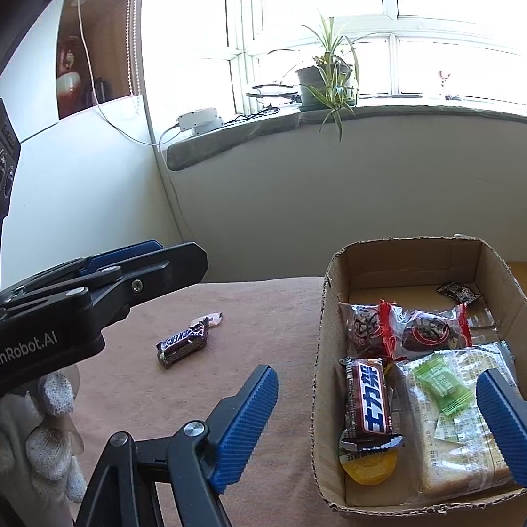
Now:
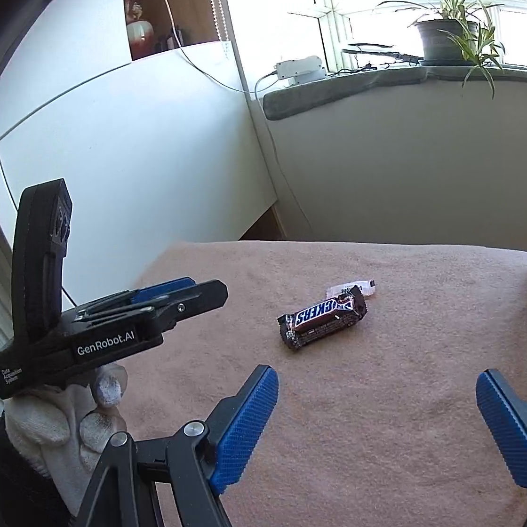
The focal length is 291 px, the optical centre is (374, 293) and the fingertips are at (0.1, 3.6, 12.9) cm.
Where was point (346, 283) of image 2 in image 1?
[203, 316]
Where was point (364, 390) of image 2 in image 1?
[204, 392]
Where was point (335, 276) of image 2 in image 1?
[198, 311]
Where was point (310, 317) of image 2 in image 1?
[173, 342]
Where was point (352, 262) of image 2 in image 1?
[211, 299]
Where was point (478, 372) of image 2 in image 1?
[280, 376]
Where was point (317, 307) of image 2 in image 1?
[178, 335]
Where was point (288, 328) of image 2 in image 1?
[161, 352]
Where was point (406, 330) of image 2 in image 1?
[237, 348]
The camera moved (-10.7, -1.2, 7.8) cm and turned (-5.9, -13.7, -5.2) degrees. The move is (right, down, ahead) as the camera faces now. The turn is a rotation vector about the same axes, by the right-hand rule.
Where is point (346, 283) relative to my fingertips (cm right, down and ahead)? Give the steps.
In image 1: (203, 316)
Lens distortion: too large to triangulate
Estimated depth ≈ 28.6 cm
Right of the camera = (x - centre x) * depth / focal length = (346 - 374) * 28.6 / 291 = -2.8 cm
Down from the camera = (y - centre y) * depth / focal length = (283 - 293) * 28.6 / 291 = -1.0 cm
Offset = (right, down, depth) - fingertips = (-2.8, -1.0, 28.6) - (0.1, 3.6, 12.9) = (-2.9, -4.6, 15.7) cm
Would closing now pinch that exact spot? no
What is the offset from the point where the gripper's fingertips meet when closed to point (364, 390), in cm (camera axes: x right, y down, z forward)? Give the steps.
In image 1: (204, 392)
Lens distortion: too large to triangulate
Estimated depth ≈ 20.7 cm
Right of the camera ≈ -0.7 cm
Down from the camera ≈ 7.2 cm
Offset = (right, down, depth) - fingertips = (-0.7, 7.2, 20.7) - (0.1, 3.6, 12.9) = (-0.8, 3.6, 7.8) cm
Would closing now pinch that exact spot? no
